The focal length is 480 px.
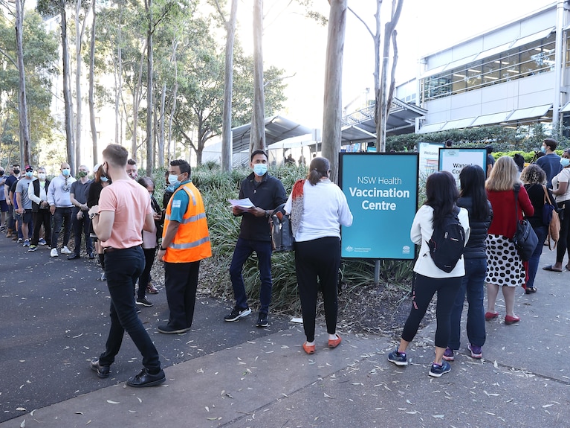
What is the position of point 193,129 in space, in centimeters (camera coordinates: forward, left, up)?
(4236, 803, 744)

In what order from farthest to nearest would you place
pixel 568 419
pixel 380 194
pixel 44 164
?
pixel 44 164, pixel 380 194, pixel 568 419

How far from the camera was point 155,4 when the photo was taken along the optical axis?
16363mm

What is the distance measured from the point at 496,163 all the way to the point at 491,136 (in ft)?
73.7

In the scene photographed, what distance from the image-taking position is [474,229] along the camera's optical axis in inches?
179

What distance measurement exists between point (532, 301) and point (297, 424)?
4.30 metres

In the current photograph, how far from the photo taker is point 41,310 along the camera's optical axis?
255 inches

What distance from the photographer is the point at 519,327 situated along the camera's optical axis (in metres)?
5.50

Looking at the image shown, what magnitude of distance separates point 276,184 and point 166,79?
23640 millimetres

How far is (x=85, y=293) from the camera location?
733 cm

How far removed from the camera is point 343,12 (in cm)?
845

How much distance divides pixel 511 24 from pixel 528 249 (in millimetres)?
28663

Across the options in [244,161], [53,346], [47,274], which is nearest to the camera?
[53,346]

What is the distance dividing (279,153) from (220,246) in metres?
29.5

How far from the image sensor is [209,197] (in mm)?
10983

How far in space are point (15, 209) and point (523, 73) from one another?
2739 cm

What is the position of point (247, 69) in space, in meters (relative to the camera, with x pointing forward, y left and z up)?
(35.60, 2.80, 10.63)

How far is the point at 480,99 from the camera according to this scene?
1240 inches

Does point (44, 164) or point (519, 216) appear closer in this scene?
point (519, 216)

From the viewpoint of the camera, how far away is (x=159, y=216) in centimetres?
701

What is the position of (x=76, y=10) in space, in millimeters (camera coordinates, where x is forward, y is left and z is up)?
(24208, 10509, 10245)

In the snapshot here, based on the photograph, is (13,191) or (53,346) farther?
(13,191)

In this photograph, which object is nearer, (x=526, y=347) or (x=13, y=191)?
(x=526, y=347)
